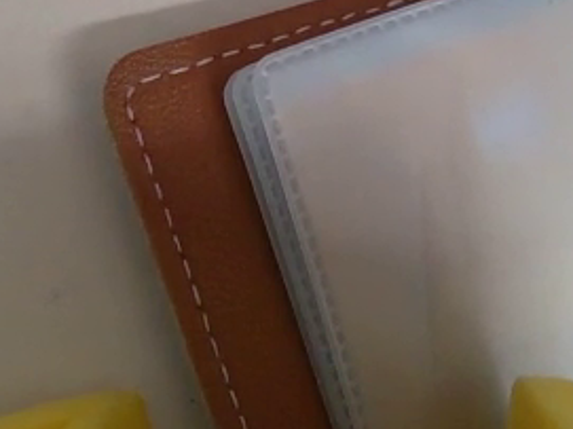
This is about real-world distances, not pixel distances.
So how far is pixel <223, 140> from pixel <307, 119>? Around 1.0 centimeters.
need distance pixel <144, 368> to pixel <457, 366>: Around 3.6 centimeters.
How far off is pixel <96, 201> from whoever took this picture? Around 9.3 centimeters.
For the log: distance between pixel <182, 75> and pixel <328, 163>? Around 1.9 centimeters.
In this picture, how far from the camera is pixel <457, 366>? Around 10.1 centimeters.
